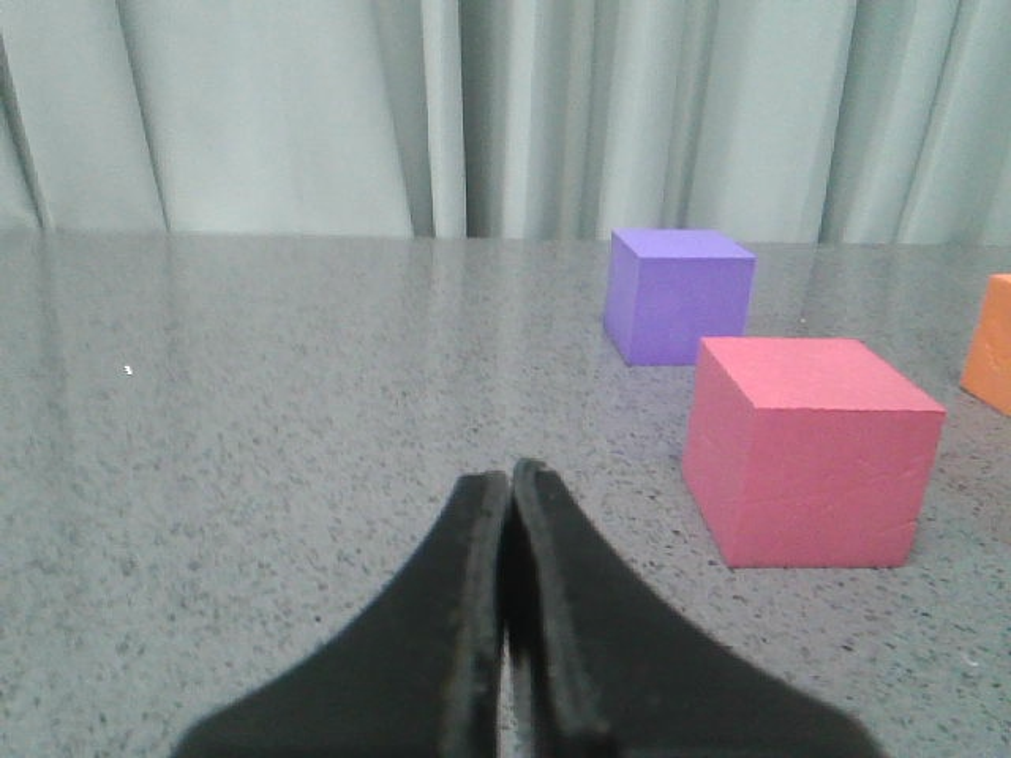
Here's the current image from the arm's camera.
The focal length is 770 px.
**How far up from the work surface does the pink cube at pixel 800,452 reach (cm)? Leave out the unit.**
5.9

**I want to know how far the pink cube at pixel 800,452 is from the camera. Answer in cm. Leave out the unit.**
24.0

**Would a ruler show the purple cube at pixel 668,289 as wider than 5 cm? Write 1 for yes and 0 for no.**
1

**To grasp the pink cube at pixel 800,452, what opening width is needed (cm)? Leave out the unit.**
8.5

